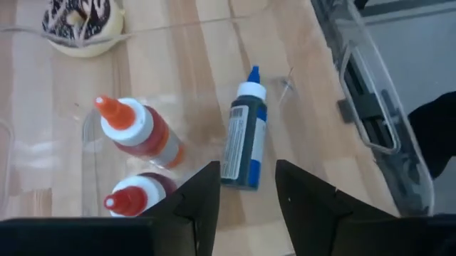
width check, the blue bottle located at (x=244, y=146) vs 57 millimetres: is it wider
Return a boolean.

False

